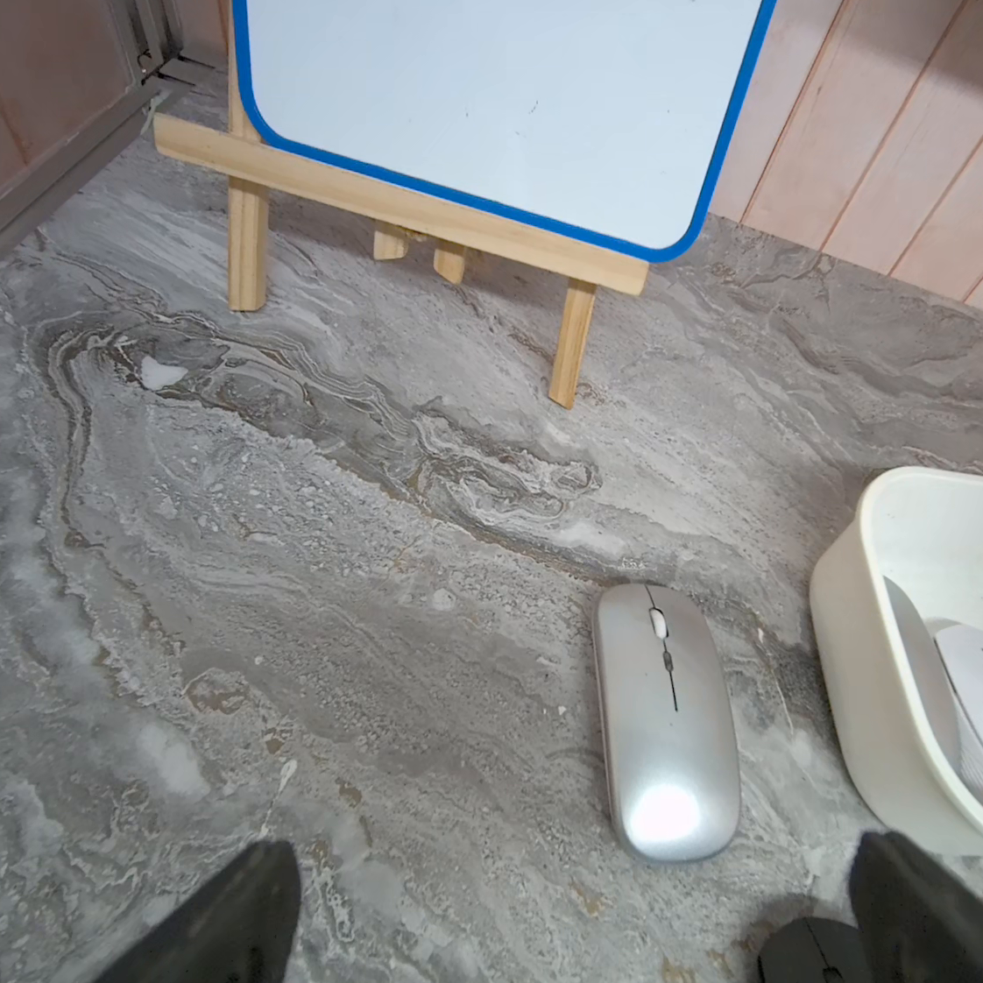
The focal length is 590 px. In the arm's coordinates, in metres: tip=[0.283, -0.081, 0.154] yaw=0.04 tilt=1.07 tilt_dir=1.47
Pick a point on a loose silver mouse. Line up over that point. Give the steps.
Loose silver mouse: pixel (663, 722)
Going straight down, the gripper lands at: (483, 900)
Gap right in the picture ≈ 0.063 m
Gap up in the picture ≈ 0.056 m
Picture right, in the arm's axes = (cos(yaw), sin(yaw)) = (cos(0.04), sin(0.04)) = (0.999, 0.040)
Picture up, in the arm's axes = (-sin(yaw), cos(yaw)) = (-0.040, 0.999)
Move = gap right × picture right + gap up × picture up = 0.063 × (0.999, 0.040) + 0.056 × (-0.040, 0.999) = (0.061, 0.058) m
New position = tip + move = (0.283, -0.081) + (0.061, 0.058) = (0.344, -0.023) m
Distance to move = √(0.061² + 0.058²) = 0.084 m
Lined up already (within 0.02 m)? 0.084 ≥ 0.02, so no
